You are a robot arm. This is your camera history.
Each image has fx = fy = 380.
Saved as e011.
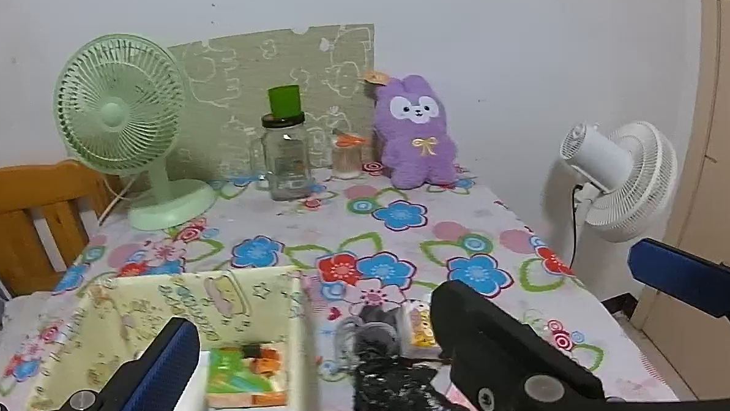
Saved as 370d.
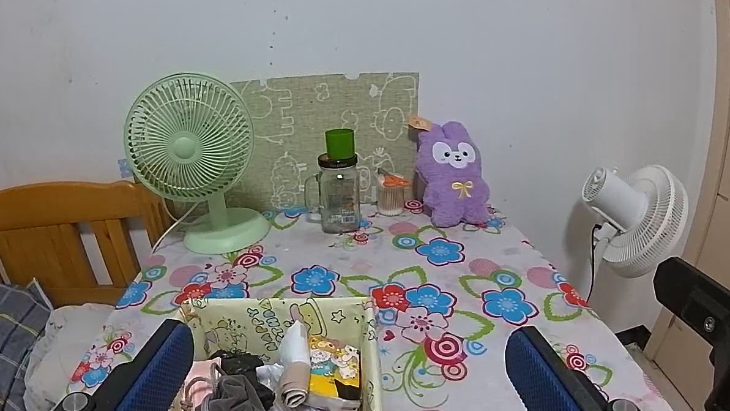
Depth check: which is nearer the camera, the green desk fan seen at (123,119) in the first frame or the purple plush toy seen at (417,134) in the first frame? The green desk fan.
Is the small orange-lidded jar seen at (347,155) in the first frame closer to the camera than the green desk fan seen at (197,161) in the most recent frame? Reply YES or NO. NO.
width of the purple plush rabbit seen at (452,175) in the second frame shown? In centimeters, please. 12.3 centimetres.
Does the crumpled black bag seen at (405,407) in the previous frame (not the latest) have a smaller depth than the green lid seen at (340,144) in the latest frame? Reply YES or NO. YES.
